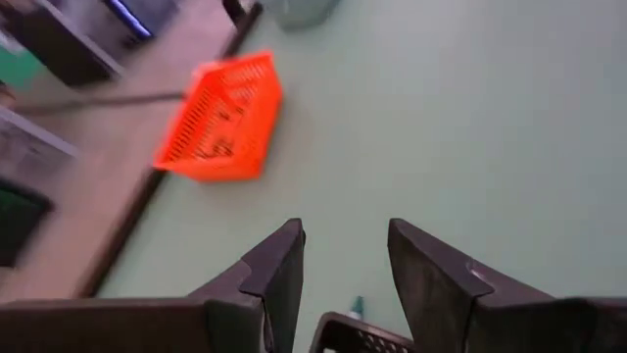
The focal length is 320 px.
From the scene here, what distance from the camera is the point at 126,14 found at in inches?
100.70

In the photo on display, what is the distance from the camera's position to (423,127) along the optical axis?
331 mm

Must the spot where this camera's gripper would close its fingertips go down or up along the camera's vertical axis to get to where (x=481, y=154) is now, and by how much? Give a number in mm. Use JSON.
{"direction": "up", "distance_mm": 42}

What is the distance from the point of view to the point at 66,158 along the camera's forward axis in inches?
90.45

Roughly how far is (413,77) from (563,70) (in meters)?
0.142

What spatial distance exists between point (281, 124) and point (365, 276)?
0.783 feet

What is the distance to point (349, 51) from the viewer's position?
17.61 inches

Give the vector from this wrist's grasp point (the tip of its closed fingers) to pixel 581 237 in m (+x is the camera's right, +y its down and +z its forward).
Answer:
(0.179, 0.022, 0.114)

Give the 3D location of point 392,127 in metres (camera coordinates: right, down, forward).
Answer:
(0.083, -0.057, 0.348)

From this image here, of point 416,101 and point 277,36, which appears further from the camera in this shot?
point 277,36

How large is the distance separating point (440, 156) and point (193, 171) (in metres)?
0.287

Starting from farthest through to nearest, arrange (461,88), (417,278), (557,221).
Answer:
1. (461,88)
2. (557,221)
3. (417,278)

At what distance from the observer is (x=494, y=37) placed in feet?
1.158

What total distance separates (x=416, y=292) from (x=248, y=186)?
0.327m

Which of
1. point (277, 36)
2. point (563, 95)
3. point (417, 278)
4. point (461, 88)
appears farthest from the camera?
point (277, 36)

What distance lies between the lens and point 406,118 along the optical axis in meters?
0.347

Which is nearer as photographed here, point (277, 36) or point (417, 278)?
point (417, 278)

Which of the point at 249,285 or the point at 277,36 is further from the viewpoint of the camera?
the point at 277,36

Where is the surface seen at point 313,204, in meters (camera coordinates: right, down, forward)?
(-0.004, 0.026, 0.337)

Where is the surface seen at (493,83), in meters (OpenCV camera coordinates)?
(0.180, -0.098, 0.321)

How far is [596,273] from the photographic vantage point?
210mm

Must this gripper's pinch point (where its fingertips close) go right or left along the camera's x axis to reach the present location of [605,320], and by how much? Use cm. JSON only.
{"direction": "right", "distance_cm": 2.2}

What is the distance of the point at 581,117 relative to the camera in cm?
26.8

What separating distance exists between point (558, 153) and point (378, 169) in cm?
15.3

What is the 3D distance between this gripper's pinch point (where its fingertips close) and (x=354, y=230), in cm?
19.5

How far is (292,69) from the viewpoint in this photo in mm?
484

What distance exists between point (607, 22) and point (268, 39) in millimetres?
463
